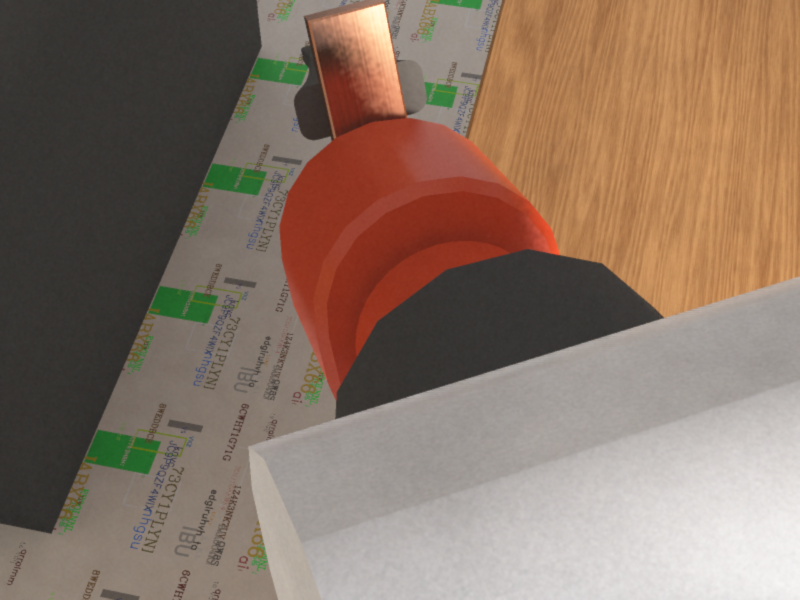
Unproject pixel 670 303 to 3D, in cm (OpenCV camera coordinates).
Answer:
(11.7, 0.2, 57.6)

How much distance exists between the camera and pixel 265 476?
189mm

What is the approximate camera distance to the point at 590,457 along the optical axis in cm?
17.3

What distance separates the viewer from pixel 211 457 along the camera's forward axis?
1.307 meters

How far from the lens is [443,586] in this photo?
161mm

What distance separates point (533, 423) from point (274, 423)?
3.820ft

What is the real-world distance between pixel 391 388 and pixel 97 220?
1.041m

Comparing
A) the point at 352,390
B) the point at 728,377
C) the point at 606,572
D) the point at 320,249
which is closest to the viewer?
the point at 606,572

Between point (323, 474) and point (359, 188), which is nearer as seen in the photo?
point (323, 474)

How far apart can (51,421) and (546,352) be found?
3.442 feet

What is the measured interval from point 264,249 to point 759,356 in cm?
130.6

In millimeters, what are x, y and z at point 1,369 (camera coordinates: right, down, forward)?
(-324, 57, 1082)

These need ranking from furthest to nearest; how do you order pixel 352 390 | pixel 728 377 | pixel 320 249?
pixel 320 249 → pixel 352 390 → pixel 728 377

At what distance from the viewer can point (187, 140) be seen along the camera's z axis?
4.767ft

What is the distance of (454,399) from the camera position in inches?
7.47

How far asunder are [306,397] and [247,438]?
75mm

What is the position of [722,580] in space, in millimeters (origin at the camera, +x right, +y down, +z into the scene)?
(39, 34, 162)

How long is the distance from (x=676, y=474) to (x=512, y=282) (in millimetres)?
76

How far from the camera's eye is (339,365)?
300 millimetres

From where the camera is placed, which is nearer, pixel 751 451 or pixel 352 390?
pixel 751 451

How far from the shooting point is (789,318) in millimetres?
195

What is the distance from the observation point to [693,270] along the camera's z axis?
0.588 metres
